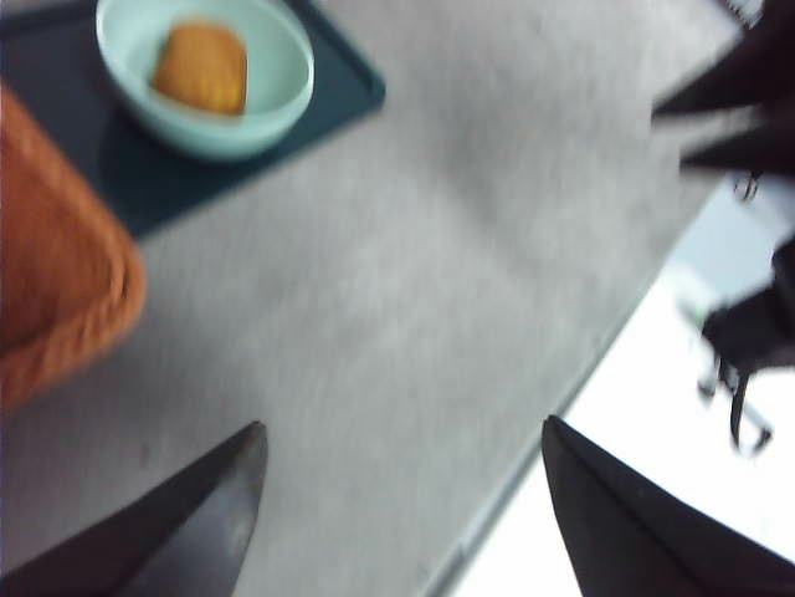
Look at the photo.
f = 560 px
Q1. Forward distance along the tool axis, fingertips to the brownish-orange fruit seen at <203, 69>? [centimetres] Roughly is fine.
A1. About 27 centimetres.

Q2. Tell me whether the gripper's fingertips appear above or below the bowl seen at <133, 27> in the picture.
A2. In the picture, the gripper's fingertips are below the bowl seen at <133, 27>.

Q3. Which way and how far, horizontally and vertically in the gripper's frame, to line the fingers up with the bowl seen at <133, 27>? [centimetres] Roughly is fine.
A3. You'd move 17 centimetres left and 11 centimetres up.

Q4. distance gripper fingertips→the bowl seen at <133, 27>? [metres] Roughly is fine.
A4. Around 0.34 metres, I'd say.

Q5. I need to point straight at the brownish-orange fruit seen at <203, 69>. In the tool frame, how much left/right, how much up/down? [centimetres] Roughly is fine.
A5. It's 13 centimetres left and 8 centimetres up.

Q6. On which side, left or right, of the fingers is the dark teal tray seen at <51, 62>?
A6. From what I can see, left.

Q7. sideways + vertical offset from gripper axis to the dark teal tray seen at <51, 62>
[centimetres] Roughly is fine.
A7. Shift 22 centimetres left and 9 centimetres up.

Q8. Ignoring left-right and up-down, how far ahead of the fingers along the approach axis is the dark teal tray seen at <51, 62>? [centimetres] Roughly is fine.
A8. About 27 centimetres along the axis.

